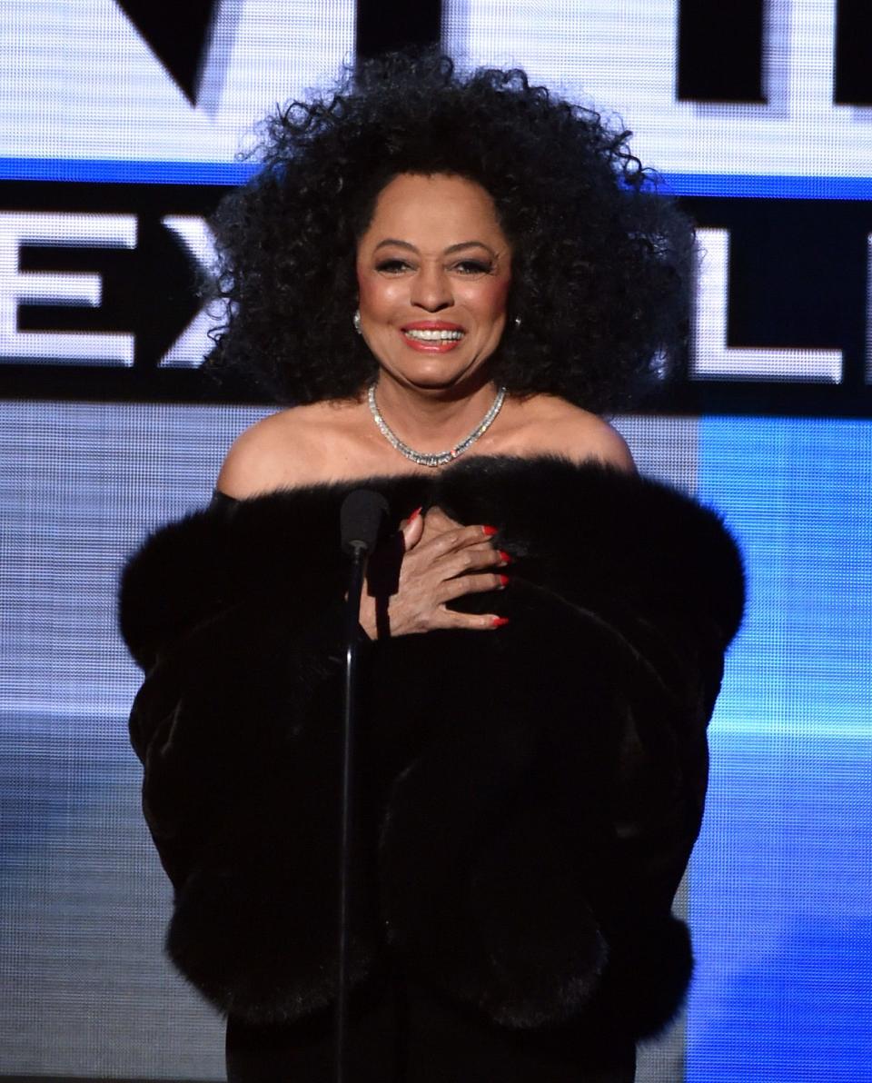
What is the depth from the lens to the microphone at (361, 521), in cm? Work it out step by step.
Opposite edges: (364, 488), (364, 553)
Actual size across the view: about 5.2 cm
Size in the image = 553 - 488 = 65 px
Focal length: about 11960 px
Distance from the camera = focal length * actual size / size in the image = 11960 * 5.2 / 65 = 956.8 cm
